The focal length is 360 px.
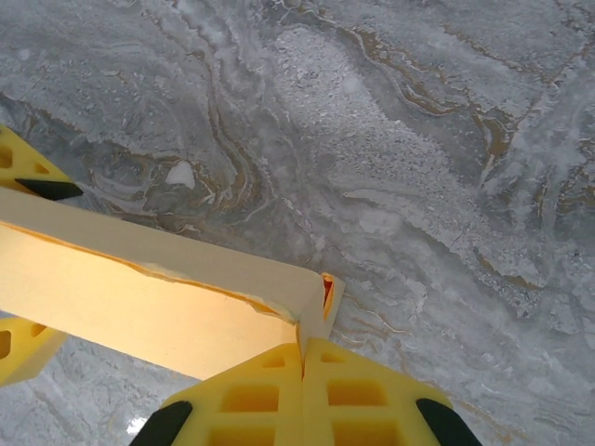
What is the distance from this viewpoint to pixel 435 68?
0.751 feet

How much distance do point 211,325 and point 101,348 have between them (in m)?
0.158

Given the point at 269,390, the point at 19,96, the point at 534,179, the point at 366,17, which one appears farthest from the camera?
the point at 19,96

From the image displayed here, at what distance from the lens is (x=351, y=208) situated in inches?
8.68

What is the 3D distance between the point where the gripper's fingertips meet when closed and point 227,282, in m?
0.036

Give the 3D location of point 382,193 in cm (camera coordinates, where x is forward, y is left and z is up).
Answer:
(21.9, -5.1, 1.8)

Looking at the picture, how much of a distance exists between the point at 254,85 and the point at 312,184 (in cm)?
8.3

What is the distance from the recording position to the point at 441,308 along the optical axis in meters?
0.202

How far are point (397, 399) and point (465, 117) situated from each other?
20.1cm

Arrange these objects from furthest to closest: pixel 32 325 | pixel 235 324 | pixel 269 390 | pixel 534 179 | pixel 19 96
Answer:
pixel 19 96, pixel 534 179, pixel 32 325, pixel 235 324, pixel 269 390

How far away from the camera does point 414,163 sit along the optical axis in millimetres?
220

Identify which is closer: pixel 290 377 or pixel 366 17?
pixel 290 377

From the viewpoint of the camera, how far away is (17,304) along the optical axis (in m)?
0.132

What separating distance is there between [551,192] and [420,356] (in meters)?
0.118

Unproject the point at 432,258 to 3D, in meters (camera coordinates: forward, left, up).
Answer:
(0.207, -0.077, -0.020)

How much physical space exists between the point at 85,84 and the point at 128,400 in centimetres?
22.8

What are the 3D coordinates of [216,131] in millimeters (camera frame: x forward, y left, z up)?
(246, 56, 62)

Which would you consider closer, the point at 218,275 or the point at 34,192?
the point at 218,275

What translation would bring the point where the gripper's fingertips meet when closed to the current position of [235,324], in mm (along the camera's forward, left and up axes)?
(21, 21, 4)

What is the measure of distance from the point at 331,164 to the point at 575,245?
0.143 meters

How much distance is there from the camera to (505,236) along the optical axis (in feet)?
0.666

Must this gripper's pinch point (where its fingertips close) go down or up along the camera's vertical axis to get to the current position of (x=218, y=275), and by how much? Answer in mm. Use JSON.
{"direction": "up", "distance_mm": 19}

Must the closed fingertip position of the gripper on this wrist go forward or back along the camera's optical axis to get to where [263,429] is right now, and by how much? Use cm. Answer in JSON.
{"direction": "back", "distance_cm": 3.6}

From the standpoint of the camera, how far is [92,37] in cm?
28.0

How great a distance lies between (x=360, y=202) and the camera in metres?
0.221

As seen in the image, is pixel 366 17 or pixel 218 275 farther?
pixel 366 17

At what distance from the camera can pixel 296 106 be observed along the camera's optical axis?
24.0 centimetres
